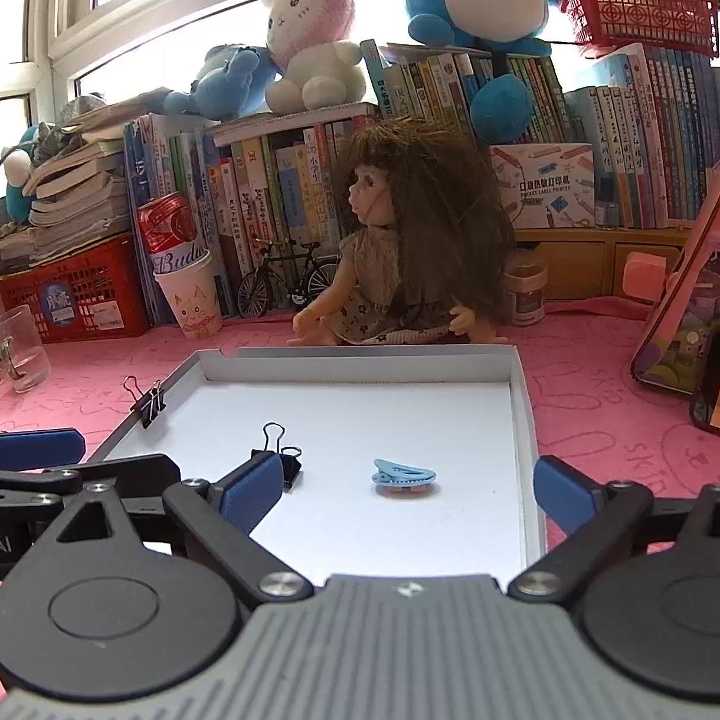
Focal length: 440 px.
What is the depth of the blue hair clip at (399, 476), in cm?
27.7
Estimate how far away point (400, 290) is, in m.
0.430
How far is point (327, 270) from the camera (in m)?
0.536
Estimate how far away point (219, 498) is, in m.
0.094
